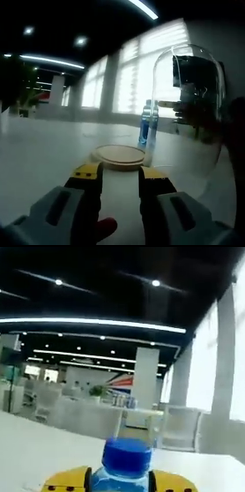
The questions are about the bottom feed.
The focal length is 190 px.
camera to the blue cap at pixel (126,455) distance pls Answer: Its depth is about 13.1 cm.
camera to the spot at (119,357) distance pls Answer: Its depth is about 482.9 cm.
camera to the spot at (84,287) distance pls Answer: Its depth is about 315.8 cm.
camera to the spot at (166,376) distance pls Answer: Its depth is about 503.4 cm.
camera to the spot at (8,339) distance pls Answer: Its depth is about 413.7 cm.
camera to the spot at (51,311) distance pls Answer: Its depth is about 392.5 cm.
